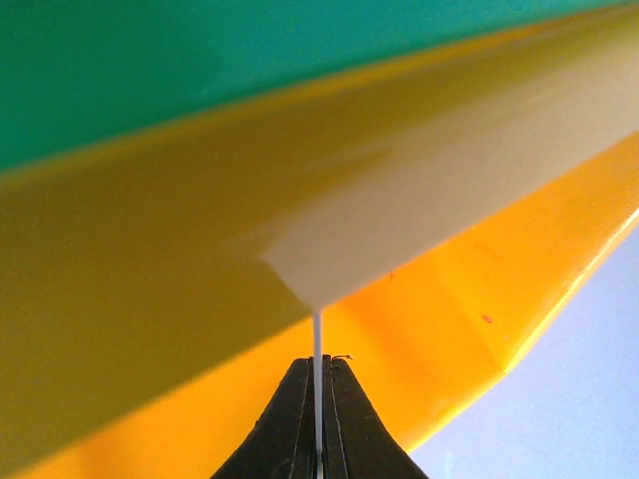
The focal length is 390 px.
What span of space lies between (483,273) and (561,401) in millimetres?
101

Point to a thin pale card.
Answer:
(317, 345)

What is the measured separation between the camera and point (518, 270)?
9.9 centimetres

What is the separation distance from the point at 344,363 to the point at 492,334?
0.057 meters

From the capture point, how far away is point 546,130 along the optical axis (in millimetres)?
71

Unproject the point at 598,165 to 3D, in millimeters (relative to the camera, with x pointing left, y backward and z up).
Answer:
(-52, -73, 14)

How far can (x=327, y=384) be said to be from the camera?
3.02 inches

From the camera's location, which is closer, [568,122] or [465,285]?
[568,122]

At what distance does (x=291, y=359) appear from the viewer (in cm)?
12.0

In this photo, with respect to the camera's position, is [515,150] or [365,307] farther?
[365,307]

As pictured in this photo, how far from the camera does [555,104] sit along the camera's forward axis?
0.067 metres

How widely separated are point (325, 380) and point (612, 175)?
0.217 feet

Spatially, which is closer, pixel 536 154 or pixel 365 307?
pixel 536 154

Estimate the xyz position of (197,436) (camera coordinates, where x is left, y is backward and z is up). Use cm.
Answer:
(3.3, -10.7, -5.4)

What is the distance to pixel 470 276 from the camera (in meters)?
0.113

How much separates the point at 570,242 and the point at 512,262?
17mm

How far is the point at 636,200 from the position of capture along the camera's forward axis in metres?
0.070

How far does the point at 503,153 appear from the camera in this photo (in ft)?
0.238
